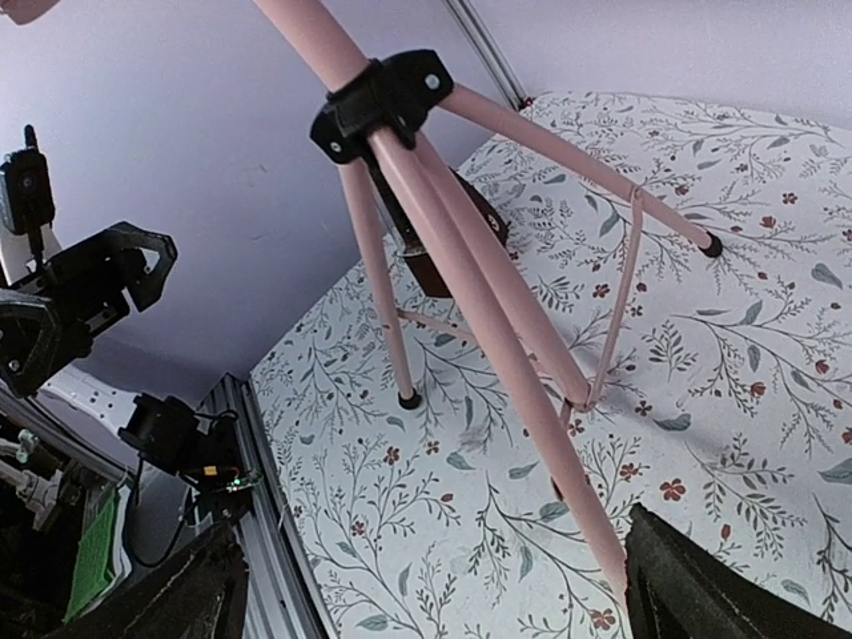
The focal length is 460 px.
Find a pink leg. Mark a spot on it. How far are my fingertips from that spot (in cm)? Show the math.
Where the fingertips would meet: pixel (434, 548), depth ≈ 9.3 cm
Pink leg: pixel (404, 172), depth ≈ 14.8 cm
Forward = object depth - fingertip depth = 14.8 - 9.3 = 5.5 cm
Right of the fingertips ≈ -0.9 cm
Down from the fingertips ≈ -10.1 cm
Distance = √(forward² + right² + down²) = √(5.5² + (-0.9)² + (-10.1)²) = 11.5 cm
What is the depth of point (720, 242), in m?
0.34
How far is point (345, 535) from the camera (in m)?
0.39
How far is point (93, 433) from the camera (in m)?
0.64
